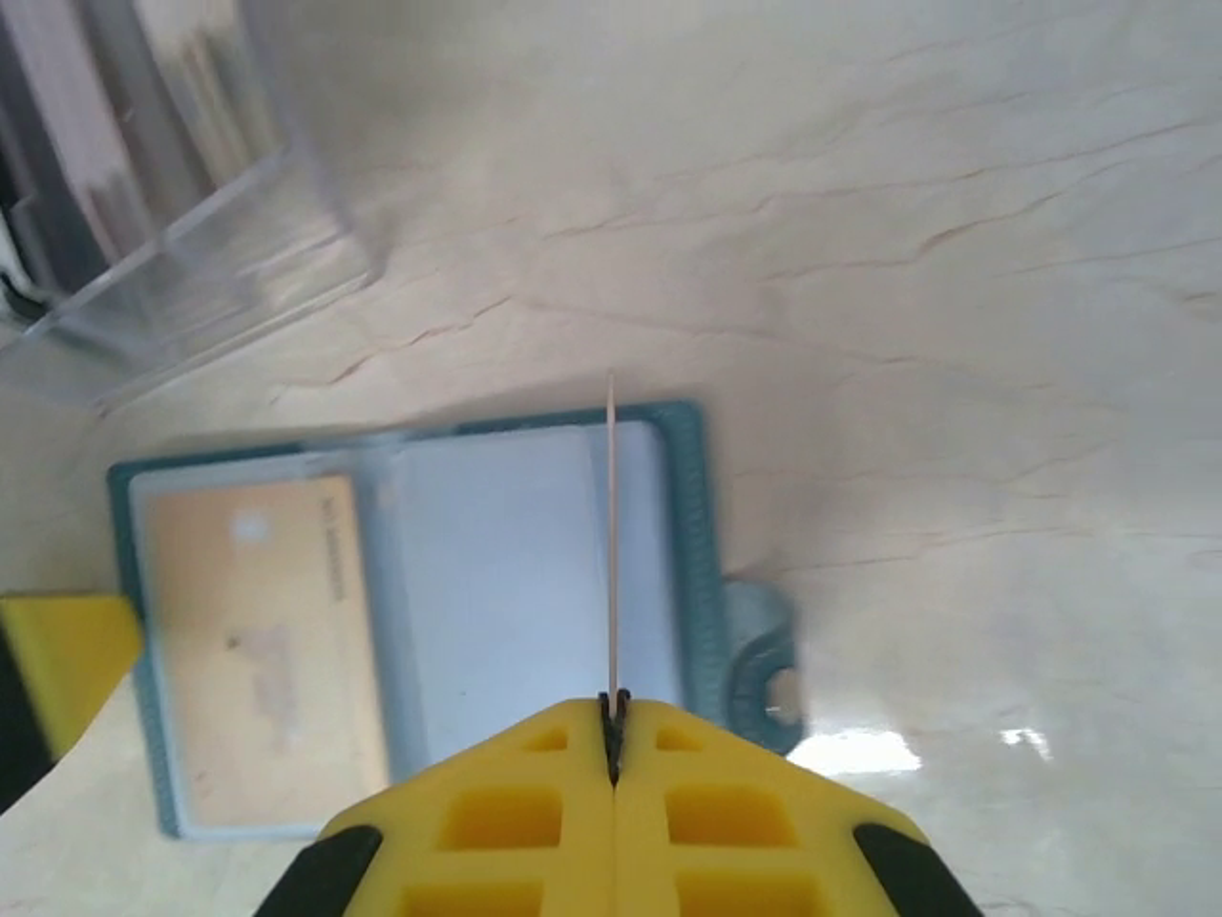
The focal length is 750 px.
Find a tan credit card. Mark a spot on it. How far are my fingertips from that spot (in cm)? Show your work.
Where the fingertips would meet: pixel (614, 744), depth ≈ 9.3 cm
Tan credit card: pixel (260, 606), depth ≈ 19.0 cm
Forward = object depth − fingertip depth = 19.0 − 9.3 = 9.7 cm
Right of the fingertips ≈ -8.8 cm
Down from the fingertips ≈ 0.2 cm
Straight-line distance = √(forward² + right² + down²) = √(9.7² + (-8.8)² + 0.2²) = 13.1 cm
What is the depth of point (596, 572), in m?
0.178
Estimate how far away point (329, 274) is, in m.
0.186
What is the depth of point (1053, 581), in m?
0.157
